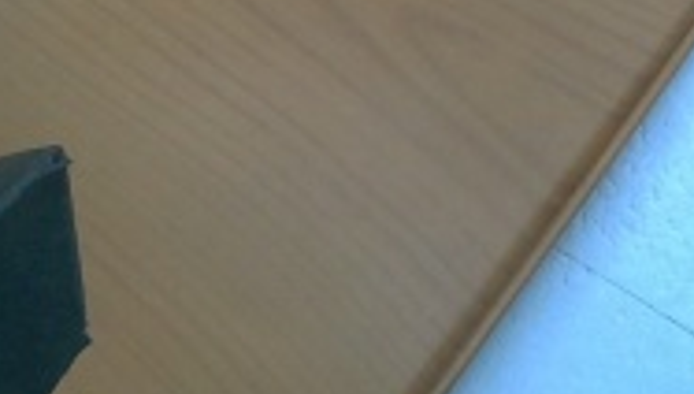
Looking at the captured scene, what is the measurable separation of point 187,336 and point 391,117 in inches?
2.94

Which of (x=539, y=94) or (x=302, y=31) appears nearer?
(x=539, y=94)

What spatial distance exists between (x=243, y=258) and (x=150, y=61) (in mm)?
70

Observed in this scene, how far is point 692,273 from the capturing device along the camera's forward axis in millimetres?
188

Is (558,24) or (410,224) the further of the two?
(558,24)

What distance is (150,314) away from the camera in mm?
198

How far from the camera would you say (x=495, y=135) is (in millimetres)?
207

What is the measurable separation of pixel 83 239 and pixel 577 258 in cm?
12.3

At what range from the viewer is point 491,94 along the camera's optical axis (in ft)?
0.697

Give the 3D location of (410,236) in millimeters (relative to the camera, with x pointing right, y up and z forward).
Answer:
(16, -9, 198)

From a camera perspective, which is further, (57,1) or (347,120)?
(57,1)

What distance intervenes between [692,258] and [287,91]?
0.370 feet

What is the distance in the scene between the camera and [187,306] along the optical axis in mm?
198

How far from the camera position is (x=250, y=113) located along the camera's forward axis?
220mm

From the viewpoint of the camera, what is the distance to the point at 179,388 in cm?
18.9

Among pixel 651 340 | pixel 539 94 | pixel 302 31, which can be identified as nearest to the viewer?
pixel 651 340

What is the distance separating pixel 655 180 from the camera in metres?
0.199

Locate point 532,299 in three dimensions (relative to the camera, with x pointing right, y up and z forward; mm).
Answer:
(44, -24, 190)

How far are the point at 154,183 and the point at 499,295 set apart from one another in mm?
93

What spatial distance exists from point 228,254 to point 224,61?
5.9cm

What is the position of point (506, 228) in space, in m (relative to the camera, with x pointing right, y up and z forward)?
(0.039, -0.007, 0.195)

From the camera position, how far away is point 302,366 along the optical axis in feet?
0.615

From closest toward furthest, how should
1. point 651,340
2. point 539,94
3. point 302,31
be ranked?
1. point 651,340
2. point 539,94
3. point 302,31
